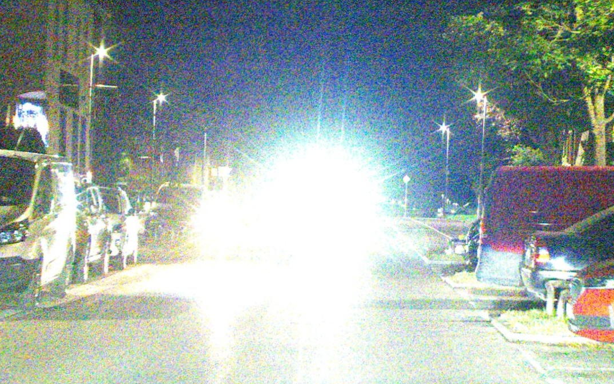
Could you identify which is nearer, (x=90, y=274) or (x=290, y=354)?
(x=290, y=354)

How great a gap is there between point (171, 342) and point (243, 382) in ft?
12.4

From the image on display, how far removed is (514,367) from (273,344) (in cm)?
310

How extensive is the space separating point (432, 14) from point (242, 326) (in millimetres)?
23563

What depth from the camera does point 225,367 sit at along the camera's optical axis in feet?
54.5

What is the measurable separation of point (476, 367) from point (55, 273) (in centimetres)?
907

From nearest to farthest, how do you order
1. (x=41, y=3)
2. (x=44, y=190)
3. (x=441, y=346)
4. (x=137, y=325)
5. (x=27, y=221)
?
(x=441, y=346), (x=137, y=325), (x=27, y=221), (x=44, y=190), (x=41, y=3)

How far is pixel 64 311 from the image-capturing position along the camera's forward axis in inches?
912

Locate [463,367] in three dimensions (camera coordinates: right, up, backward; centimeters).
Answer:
(133, -148, -1656)

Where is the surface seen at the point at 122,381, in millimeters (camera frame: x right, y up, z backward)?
(-1436, -1471, -15309)

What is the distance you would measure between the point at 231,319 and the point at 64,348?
475 centimetres

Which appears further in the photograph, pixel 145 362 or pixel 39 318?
pixel 39 318

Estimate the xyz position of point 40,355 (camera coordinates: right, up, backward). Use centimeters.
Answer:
(-237, -145, -1751)

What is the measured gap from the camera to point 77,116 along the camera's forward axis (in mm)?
58981

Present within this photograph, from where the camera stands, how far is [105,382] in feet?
50.1

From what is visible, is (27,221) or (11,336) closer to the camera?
(11,336)

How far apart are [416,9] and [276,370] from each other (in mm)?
28283

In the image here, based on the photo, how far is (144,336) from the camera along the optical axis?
19827 millimetres

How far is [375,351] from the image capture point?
59.8 feet

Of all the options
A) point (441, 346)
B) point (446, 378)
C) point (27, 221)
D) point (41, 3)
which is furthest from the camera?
point (41, 3)

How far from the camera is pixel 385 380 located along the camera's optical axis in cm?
1554

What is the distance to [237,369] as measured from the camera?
16.6 meters

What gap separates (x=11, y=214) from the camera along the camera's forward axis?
23.6 metres
